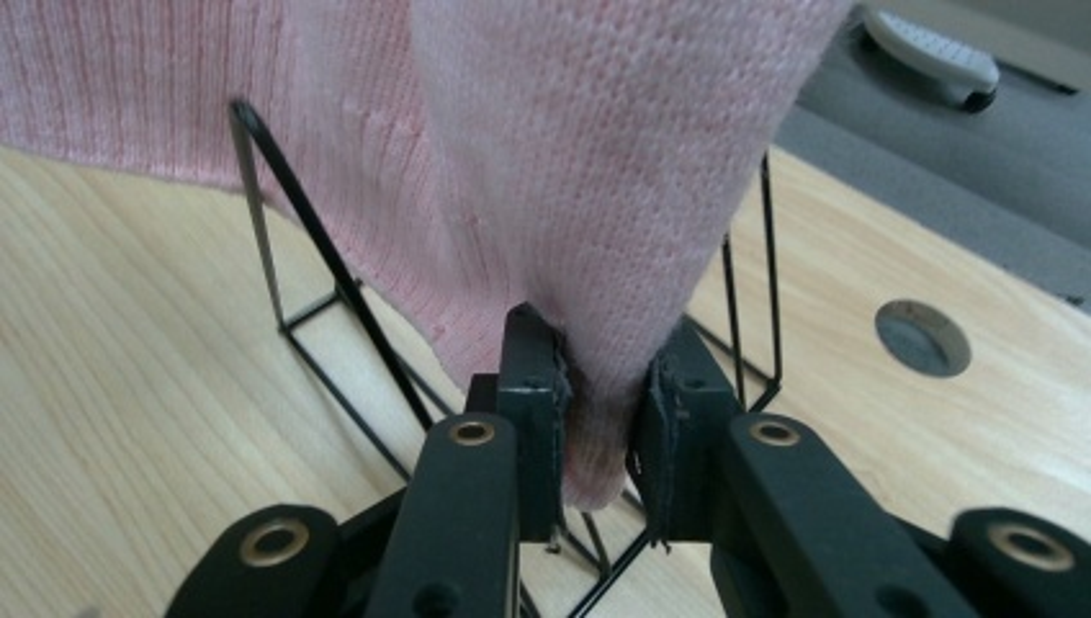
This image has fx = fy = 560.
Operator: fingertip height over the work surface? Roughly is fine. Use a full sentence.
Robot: To bring its tips level with the work surface, the hand must descend 15 centimeters.
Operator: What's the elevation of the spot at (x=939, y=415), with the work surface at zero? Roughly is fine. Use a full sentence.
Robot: The spot at (x=939, y=415) is 0 centimeters above the work surface.
